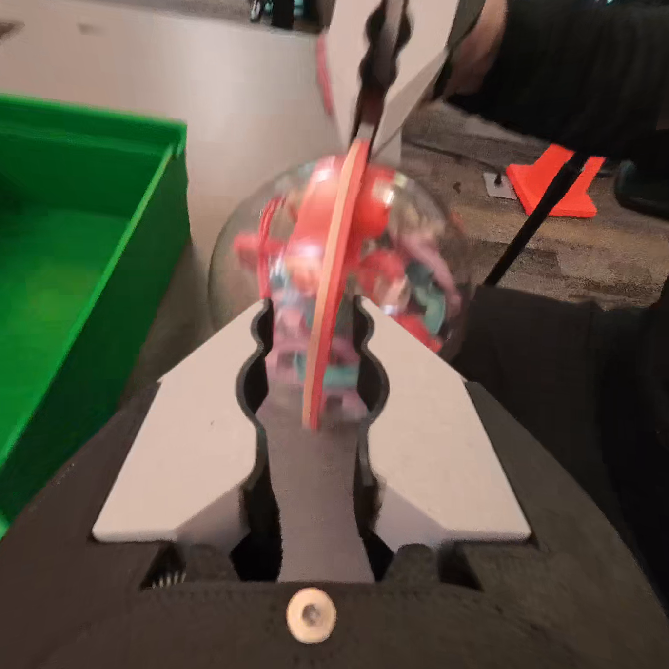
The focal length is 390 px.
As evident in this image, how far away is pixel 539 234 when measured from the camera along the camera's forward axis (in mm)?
1572

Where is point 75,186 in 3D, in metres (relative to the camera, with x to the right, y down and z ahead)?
(-0.235, -0.133, 0.347)

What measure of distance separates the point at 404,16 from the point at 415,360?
0.670 feet

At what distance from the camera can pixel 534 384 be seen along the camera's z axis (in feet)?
1.202

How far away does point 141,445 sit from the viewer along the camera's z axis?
75mm

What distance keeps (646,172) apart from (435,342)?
0.363m

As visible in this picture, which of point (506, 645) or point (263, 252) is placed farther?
point (263, 252)

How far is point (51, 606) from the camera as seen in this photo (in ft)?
0.166

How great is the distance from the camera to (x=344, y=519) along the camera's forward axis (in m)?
0.253

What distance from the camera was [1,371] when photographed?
0.894 feet

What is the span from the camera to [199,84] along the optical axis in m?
0.530

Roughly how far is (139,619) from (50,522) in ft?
0.087

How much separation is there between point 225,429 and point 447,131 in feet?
7.077

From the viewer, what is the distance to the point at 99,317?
21.2cm

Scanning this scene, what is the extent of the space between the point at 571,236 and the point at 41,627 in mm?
1878

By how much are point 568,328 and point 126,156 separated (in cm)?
44.5

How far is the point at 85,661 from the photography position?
0.140 ft

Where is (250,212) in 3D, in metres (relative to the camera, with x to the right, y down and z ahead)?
(-0.041, -0.059, 0.191)

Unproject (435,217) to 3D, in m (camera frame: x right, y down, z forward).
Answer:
(0.047, -0.055, 0.190)
